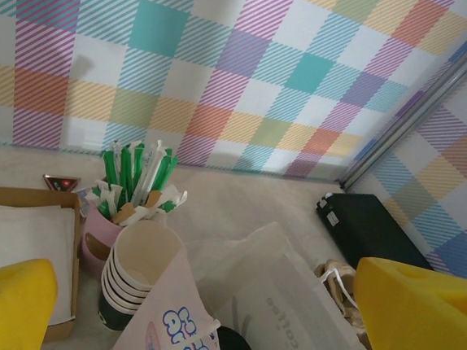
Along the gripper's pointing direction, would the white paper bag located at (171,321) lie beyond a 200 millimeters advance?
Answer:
nope
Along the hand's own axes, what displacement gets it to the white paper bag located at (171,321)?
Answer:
The TCP reaches the white paper bag located at (171,321) after a tool-frame translation of 0.026 meters left, 0.168 meters down and 0.110 meters forward.
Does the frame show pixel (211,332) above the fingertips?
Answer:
Nope.
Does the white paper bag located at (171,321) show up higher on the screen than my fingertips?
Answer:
Nope.
